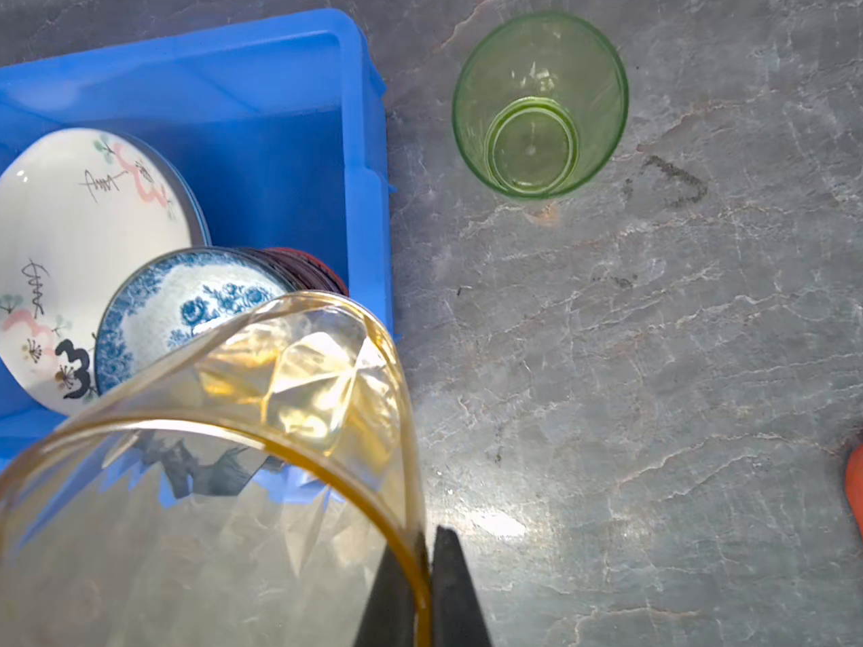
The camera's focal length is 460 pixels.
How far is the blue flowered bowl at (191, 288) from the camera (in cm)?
23.0
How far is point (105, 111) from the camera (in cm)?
32.3
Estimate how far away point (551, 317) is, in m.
0.315
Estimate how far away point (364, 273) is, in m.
0.238
